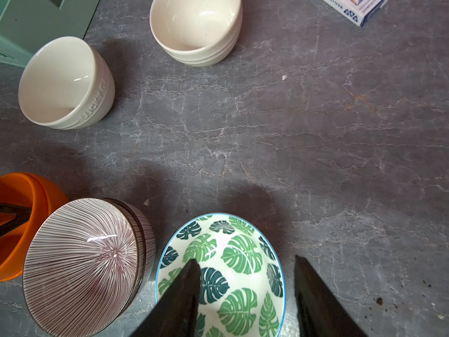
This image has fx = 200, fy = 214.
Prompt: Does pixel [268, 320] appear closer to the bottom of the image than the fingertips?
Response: Yes

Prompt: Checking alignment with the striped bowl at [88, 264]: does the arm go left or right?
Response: Left

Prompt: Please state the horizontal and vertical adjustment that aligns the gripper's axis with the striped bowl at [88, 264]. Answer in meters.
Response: Left: 0.176 meters / down: 0.110 meters

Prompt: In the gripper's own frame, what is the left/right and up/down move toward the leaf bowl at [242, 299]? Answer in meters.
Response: Left: 0.002 meters / down: 0.131 meters

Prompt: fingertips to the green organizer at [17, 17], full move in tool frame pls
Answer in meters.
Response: Left: 0.302 meters / up: 0.127 meters / forward: 0.243 meters

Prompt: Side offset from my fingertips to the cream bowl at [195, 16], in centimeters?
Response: Left: 7.2 centimeters

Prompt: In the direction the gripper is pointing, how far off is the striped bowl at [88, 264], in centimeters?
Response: 8.3 centimeters

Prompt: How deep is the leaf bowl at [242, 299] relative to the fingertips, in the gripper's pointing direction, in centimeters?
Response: 6.2 centimeters

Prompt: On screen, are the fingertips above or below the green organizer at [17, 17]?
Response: Below

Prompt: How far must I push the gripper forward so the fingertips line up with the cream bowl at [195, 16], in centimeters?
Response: 27.4 centimeters

